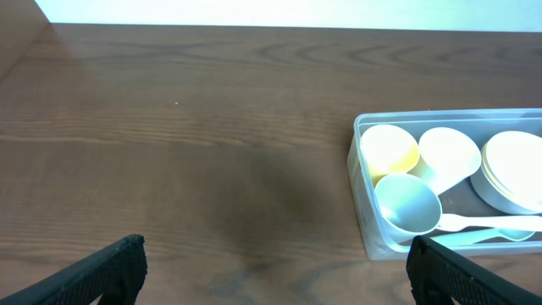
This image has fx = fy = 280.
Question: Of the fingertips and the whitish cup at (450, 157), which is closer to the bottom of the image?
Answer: the fingertips

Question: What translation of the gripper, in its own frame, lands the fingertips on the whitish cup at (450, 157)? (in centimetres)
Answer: 22.9 centimetres to the right, 8.8 centimetres down and 24.3 centimetres forward

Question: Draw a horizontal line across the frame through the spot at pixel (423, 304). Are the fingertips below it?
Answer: no

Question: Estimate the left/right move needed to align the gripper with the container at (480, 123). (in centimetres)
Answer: 30.3 centimetres to the right

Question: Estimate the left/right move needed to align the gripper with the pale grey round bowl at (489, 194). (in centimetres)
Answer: 30.5 centimetres to the right

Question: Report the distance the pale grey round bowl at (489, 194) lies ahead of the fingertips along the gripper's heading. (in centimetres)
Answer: 24.9 centimetres

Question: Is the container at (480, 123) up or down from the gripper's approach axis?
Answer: down

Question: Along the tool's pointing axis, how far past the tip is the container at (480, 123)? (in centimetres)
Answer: 30.7 centimetres

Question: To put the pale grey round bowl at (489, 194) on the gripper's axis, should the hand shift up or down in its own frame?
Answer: down

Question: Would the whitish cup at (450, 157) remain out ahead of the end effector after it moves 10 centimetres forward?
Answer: yes

